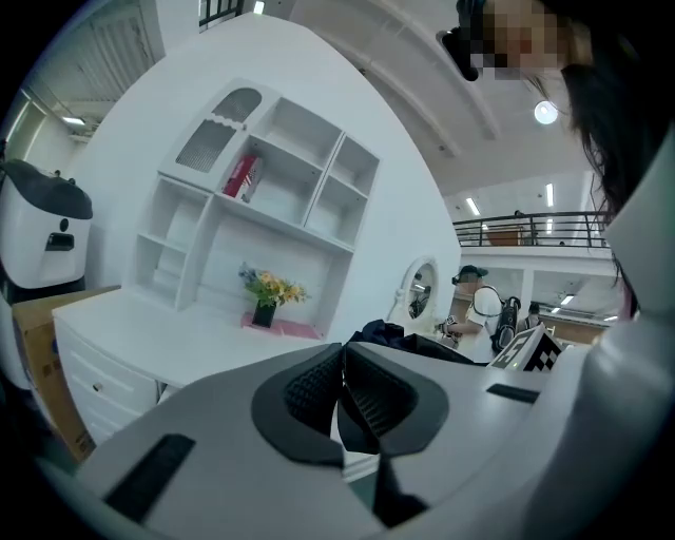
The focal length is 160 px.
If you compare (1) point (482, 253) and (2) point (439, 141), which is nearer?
(1) point (482, 253)

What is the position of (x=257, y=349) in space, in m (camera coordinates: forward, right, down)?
(0.519, -0.303, 0.307)

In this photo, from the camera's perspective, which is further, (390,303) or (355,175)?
(390,303)

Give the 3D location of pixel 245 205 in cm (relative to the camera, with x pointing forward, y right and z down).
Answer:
(58.8, -39.3, -26.2)

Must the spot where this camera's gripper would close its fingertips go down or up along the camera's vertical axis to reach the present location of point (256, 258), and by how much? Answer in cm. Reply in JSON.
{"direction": "up", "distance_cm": 10.1}

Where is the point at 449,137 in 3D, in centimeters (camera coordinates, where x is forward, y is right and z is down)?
(353.0, 344.6, -405.6)

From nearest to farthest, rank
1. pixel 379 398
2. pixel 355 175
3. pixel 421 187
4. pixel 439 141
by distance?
1. pixel 379 398
2. pixel 355 175
3. pixel 421 187
4. pixel 439 141

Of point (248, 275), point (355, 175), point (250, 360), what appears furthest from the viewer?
point (355, 175)

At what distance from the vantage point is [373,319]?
1.276 meters

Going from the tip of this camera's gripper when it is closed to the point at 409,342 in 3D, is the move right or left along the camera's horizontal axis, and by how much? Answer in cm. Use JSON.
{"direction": "right", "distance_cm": 6.2}

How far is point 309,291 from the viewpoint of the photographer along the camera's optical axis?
98.1 cm

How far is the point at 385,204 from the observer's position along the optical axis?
123.4 cm

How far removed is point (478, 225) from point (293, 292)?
224.95 inches

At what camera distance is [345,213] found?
1058 mm

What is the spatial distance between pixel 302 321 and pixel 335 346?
3.094 ft

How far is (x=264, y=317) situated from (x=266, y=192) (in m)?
0.693

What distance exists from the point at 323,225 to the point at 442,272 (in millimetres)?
1626

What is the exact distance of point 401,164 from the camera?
132.2cm

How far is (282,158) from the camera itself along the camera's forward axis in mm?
698

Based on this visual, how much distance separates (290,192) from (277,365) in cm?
99.8

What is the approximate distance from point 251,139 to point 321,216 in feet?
1.924

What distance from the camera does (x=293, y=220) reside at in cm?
91.5

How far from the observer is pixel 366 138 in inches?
43.81

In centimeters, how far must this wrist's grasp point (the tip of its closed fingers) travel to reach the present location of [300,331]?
81.4

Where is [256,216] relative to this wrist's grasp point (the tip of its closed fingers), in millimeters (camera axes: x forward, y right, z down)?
(592, -405, -299)

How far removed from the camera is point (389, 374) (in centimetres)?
6.7

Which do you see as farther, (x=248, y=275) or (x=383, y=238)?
(x=383, y=238)
